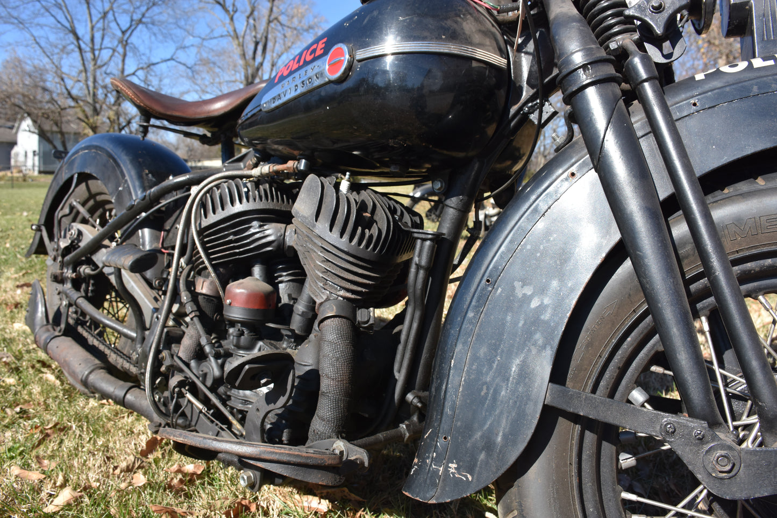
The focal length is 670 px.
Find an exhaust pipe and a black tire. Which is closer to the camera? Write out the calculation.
Exhaust pipe: pixel (82, 362), depth ≈ 181.1 cm
Black tire: pixel (92, 285), depth ≈ 204.4 cm
Depths: 181.1 < 204.4
Answer: exhaust pipe
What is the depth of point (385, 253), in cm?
128.5
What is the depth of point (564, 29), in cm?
106.0
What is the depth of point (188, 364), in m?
1.496
